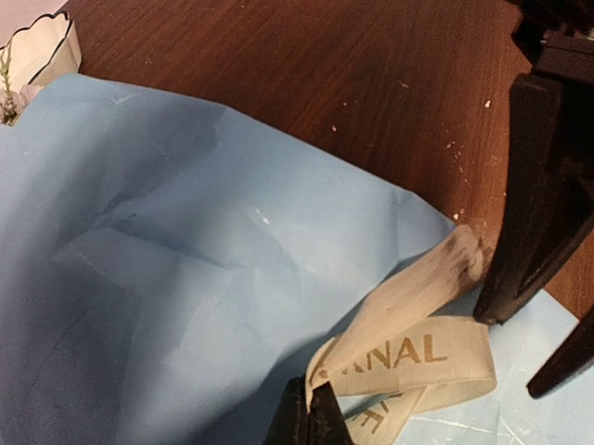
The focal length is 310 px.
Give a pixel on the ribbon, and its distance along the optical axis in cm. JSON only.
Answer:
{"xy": [408, 354], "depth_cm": 8.7}

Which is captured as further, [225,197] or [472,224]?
[472,224]

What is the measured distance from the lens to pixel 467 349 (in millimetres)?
84

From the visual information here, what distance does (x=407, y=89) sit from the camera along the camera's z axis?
7.73 inches

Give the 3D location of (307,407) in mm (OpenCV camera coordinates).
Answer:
(1, 48, 76)

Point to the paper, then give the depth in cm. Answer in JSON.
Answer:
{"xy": [186, 278], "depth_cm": 9.0}

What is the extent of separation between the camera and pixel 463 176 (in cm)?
17.6

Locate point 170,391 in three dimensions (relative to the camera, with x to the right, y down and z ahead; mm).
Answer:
(-40, 48, 79)

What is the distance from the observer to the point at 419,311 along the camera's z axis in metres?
0.092

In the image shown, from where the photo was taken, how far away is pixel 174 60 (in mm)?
206

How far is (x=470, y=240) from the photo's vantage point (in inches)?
4.15

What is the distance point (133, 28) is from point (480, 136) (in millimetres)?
317

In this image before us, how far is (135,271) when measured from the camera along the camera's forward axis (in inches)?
3.49

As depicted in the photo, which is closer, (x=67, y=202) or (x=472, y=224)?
(x=67, y=202)

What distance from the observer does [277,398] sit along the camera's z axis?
88mm

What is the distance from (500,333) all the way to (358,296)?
0.228ft

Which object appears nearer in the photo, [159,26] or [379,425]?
[379,425]

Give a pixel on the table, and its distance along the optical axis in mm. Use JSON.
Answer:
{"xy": [325, 82], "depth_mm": 196}

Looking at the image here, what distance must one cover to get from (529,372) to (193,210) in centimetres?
14.7

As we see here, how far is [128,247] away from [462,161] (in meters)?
0.188
